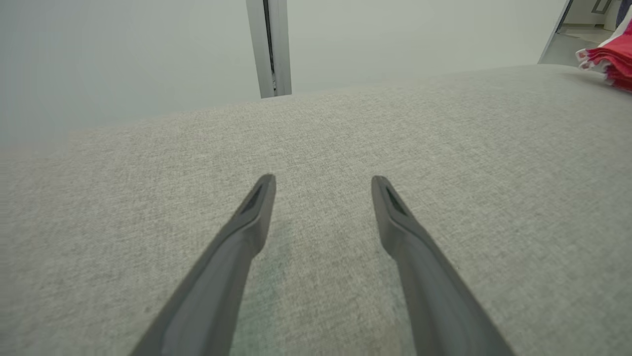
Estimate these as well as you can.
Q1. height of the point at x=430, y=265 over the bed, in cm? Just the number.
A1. 4.2

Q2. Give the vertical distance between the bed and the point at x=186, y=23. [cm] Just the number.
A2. 3.4

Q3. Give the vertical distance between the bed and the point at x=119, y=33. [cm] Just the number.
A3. 2.8

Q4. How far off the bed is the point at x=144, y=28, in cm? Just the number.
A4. 3.2

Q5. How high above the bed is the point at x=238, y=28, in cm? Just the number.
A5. 1.9

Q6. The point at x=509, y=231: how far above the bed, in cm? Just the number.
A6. 0.0

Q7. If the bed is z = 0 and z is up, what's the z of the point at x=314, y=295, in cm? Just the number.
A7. 0.0

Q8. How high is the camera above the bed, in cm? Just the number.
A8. 10.0

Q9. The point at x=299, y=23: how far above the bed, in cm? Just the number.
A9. 2.1

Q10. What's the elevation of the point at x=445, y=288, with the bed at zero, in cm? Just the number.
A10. 4.4

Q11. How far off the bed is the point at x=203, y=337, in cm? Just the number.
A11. 3.7

